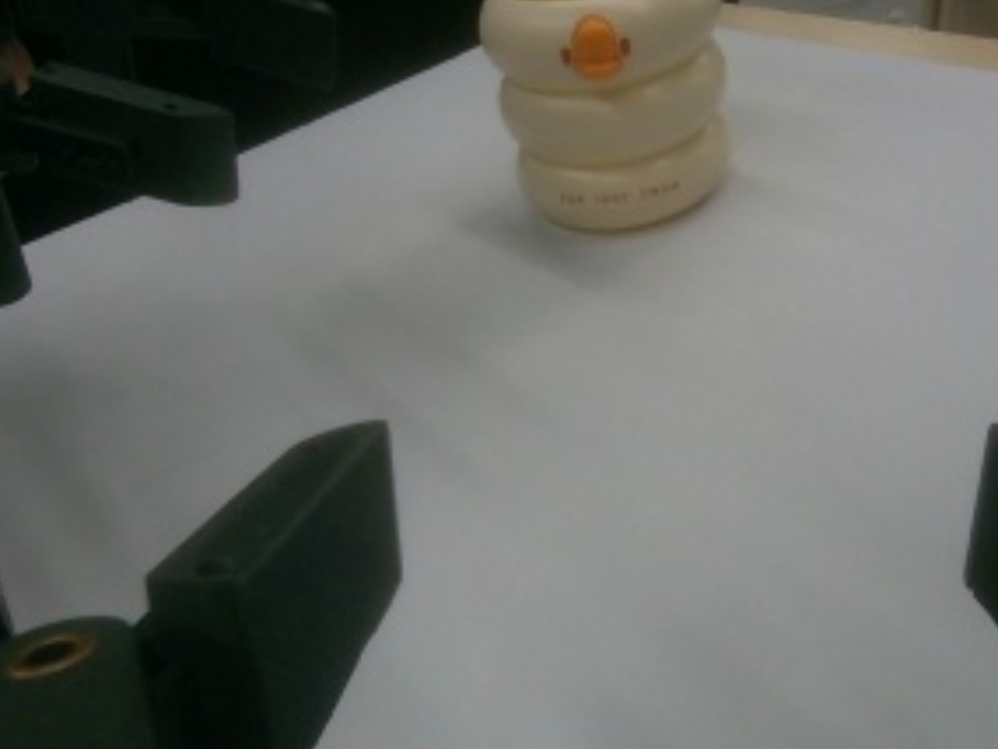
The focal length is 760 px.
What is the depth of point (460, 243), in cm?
36.7
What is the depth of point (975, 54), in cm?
48.1
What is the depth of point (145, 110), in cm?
16.4
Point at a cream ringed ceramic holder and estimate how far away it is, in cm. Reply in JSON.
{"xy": [611, 61], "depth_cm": 28.9}
